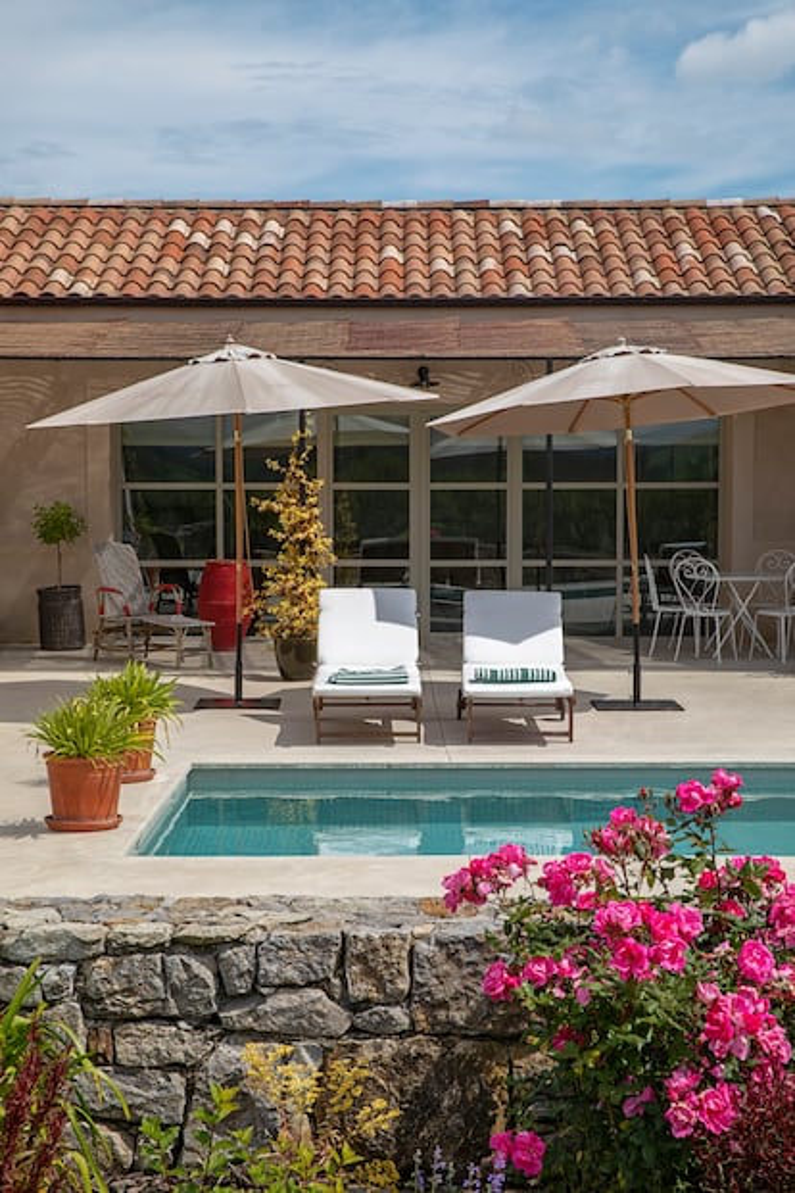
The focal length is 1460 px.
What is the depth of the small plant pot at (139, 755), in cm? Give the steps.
Edges: (141, 722), (139, 783)
Physical span ≈ 33.5 cm
Span in the image = sqrt((141 - 139)^2 + (783 - 722)^2) = 61 px
Distance = focal length * physical span / span in the image = 1460 * 33.5 / 61 = 801.8 cm
